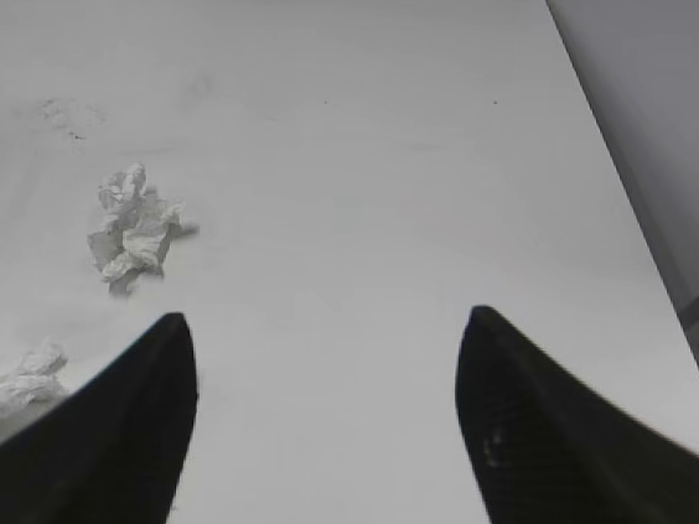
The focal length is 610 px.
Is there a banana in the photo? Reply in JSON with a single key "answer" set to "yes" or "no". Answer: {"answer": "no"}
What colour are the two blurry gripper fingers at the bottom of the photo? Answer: The gripper fingers are black.
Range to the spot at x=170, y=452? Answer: 105 millimetres
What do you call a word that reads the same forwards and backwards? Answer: a palindrome
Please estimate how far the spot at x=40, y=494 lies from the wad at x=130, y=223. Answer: 317 millimetres
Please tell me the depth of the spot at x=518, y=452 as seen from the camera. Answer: 94 millimetres
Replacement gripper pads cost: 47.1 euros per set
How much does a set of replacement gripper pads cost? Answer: 47.1 euros
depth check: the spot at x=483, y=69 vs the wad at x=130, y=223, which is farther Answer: the spot at x=483, y=69
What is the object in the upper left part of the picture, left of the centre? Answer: a crumpled piece of paper
